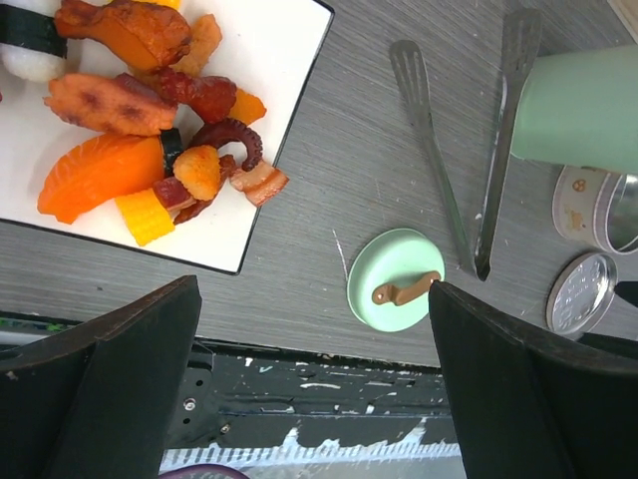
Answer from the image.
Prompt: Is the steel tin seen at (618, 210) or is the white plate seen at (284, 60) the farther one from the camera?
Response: The steel tin.

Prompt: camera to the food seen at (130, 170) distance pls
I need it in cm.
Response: 25.1 centimeters.

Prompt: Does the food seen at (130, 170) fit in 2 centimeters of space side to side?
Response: No.

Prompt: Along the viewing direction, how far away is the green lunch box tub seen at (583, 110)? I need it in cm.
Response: 33.0 centimeters.

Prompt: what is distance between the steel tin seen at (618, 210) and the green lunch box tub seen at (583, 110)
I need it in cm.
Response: 24.0 centimeters.

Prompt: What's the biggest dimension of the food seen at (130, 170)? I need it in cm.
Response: 8.1 centimeters.

